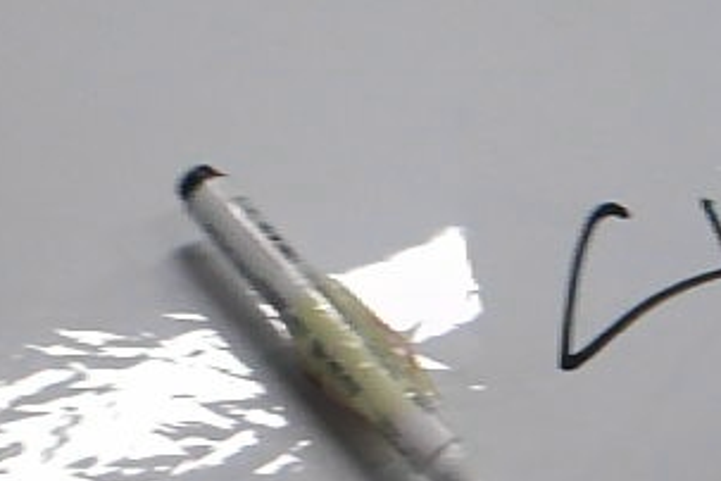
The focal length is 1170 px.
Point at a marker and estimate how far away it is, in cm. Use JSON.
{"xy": [350, 353], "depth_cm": 31.3}
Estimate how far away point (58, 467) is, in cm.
30.1
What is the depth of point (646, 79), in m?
0.422
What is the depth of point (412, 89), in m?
0.393
